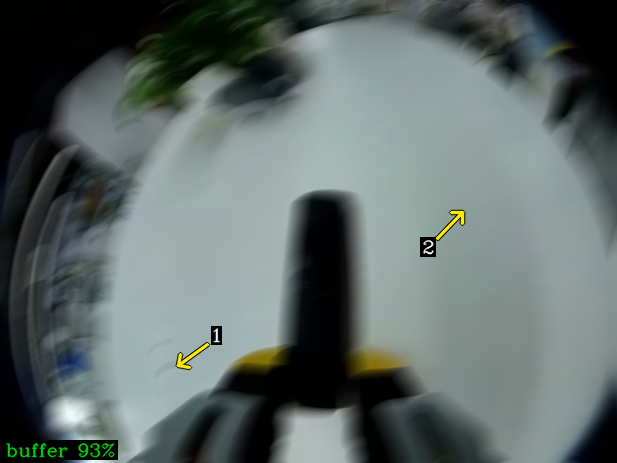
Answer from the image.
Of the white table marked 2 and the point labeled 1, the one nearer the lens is the white table marked 2.
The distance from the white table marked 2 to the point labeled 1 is 33.3 cm.
